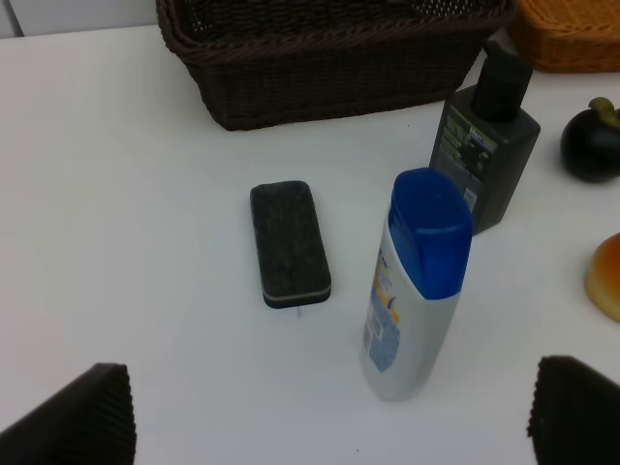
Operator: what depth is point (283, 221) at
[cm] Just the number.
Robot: 44.6
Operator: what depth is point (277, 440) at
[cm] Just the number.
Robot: 36.2
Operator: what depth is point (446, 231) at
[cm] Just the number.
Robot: 25.9
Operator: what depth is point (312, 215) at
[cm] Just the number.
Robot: 45.2
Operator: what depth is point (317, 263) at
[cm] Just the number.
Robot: 42.6
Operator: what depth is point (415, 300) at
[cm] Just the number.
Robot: 28.7
